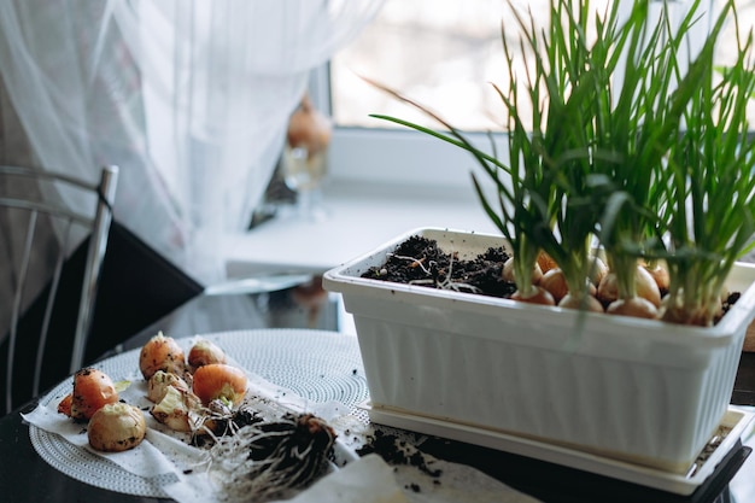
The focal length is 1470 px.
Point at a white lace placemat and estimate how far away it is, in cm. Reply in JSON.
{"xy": [258, 356], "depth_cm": 158.5}
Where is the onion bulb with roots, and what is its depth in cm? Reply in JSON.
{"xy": [639, 286], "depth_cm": 128.5}
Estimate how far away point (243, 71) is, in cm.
204.7
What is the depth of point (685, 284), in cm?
123.7
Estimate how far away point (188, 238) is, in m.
2.150
